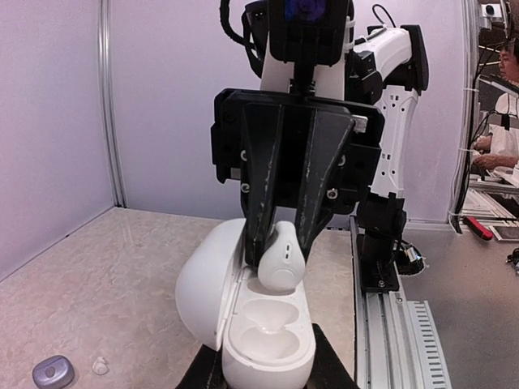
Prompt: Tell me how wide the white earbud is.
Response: 1.4 cm.

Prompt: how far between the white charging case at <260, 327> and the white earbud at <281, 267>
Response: 2.4 cm.

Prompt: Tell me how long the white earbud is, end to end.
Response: 2.0 cm.

